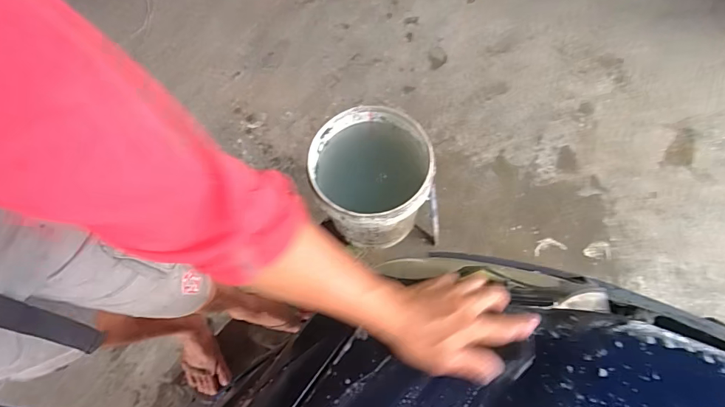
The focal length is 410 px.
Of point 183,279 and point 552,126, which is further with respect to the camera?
point 552,126

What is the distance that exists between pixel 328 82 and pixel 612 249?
1.578 metres

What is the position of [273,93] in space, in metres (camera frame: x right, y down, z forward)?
(-0.476, -0.590, 2.206)

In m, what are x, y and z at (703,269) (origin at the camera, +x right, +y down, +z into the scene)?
(1.457, 0.283, 1.765)

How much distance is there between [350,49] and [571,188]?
1360 millimetres

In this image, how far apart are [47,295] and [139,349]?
1.285 metres

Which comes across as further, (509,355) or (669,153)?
(669,153)

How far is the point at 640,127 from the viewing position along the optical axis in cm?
207.0

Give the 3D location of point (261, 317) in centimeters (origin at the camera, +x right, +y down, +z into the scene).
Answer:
(-27.2, 30.8, 111.3)

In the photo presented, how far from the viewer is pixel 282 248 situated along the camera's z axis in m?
0.360

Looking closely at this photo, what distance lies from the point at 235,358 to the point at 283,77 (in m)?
1.568

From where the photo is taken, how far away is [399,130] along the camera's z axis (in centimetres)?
110.0

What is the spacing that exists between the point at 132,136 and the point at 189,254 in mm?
112

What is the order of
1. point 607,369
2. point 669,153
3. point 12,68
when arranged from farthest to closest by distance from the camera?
point 669,153
point 607,369
point 12,68

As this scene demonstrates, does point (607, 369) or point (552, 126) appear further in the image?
point (552, 126)

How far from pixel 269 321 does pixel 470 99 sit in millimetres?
1565

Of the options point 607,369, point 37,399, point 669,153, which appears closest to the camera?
point 607,369

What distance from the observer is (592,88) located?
2.182 metres

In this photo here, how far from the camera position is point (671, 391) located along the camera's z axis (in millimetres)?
451

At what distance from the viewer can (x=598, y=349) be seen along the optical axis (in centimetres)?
48.6

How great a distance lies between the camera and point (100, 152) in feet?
0.752

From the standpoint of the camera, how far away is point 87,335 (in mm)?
556

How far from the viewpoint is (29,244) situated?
47.1 cm
